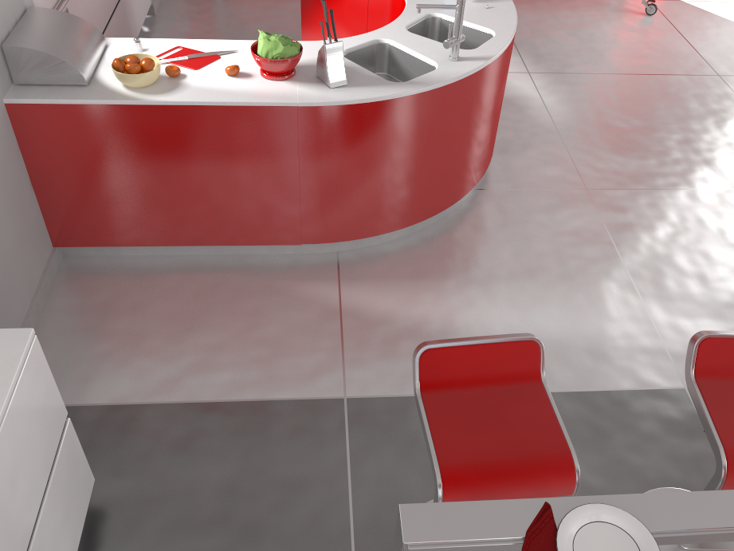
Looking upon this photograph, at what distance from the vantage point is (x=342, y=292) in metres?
3.45

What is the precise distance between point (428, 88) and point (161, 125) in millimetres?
1183

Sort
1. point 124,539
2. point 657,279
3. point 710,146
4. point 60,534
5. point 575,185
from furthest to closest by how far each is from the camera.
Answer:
point 710,146, point 575,185, point 657,279, point 124,539, point 60,534

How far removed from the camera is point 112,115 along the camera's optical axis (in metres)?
3.02

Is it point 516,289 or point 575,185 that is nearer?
point 516,289

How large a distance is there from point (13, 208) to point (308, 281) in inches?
52.4

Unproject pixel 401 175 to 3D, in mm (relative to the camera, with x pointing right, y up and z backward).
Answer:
(167, 484, -3441)

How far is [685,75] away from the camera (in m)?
5.39

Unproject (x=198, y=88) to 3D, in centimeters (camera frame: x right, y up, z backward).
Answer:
(-73, 81, -308)

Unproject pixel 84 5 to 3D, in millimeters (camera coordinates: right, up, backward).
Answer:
(-1585, 1518, -4027)

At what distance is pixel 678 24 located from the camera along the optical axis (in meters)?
6.12

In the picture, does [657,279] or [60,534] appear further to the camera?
[657,279]

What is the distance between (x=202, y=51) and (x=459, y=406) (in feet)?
7.21

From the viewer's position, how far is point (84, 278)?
344 centimetres

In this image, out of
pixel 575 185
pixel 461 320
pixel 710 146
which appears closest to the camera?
pixel 461 320

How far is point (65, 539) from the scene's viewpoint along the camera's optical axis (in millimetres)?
2231

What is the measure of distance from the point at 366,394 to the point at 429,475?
46 centimetres

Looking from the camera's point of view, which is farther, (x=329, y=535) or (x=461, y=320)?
(x=461, y=320)

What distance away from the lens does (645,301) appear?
348 centimetres

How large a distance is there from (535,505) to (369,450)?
1322 millimetres

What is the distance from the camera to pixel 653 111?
494 centimetres

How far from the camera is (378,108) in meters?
3.13

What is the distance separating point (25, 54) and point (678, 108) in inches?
164
